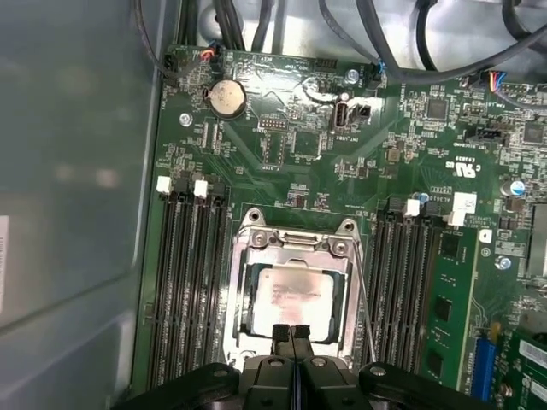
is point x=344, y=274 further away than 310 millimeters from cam no
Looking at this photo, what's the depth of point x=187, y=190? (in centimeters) Somewhere near 18.4 centimeters.
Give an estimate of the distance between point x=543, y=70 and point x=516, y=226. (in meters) approx 0.099 meters
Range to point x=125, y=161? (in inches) Depth: 6.7 inches.
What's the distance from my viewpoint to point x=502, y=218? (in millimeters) Its depth is about 196 millimeters.
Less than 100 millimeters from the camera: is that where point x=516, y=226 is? no
